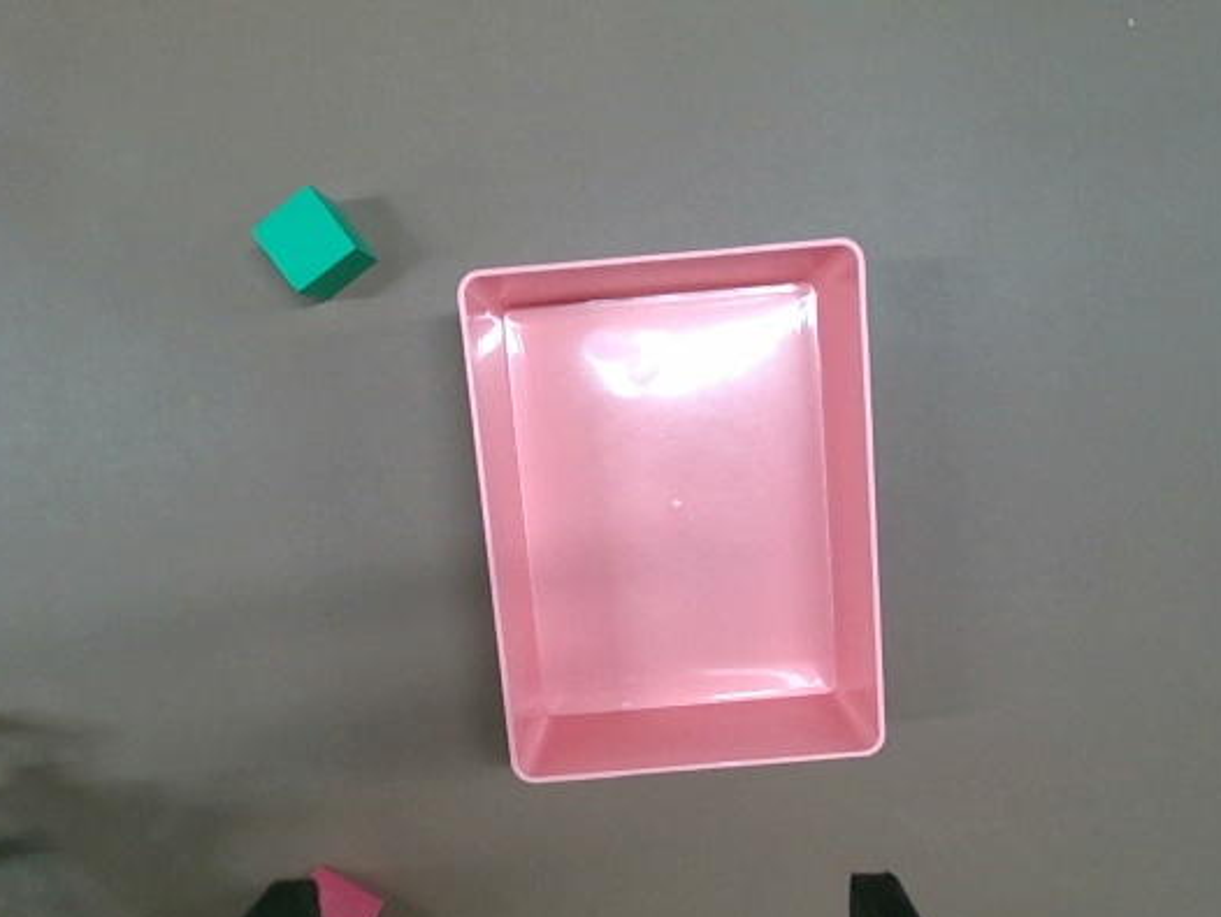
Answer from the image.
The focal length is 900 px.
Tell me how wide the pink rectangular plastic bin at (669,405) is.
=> About 24.9 cm across.
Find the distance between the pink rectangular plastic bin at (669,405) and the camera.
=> That's 63.4 cm.
